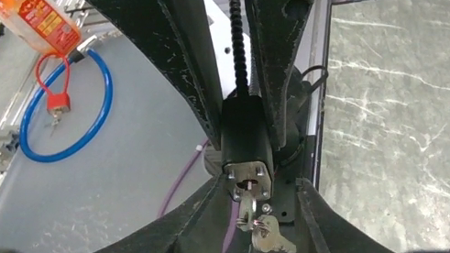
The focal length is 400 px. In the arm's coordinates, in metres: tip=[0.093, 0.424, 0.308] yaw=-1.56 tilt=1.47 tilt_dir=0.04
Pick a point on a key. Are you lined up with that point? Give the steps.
Key: at (268, 239)
Where the gripper would land if lowered vertically: (258, 186)
Error right in the image ≈ -0.003 m
Error up in the image ≈ -0.012 m
Image right, in the arm's axes = (cos(yaw), sin(yaw)) = (cos(-1.56), sin(-1.56)) = (0.011, -1.000)
Image up, in the arm's axes = (-sin(yaw), cos(yaw)) = (1.000, 0.011)
Move = error right × image right + error up × image up = -0.003 × (0.011, -1.000) + (-0.012) × (1.000, 0.011) = (-0.012, 0.003) m
New position = tip + move = (0.093, 0.424) + (-0.012, 0.003) = (0.081, 0.427) m
Length of the move = √((-0.012)² + 0.003²) = 0.012 m
Lined up (within 0.02 m)? 0.012 < 0.02, so yes
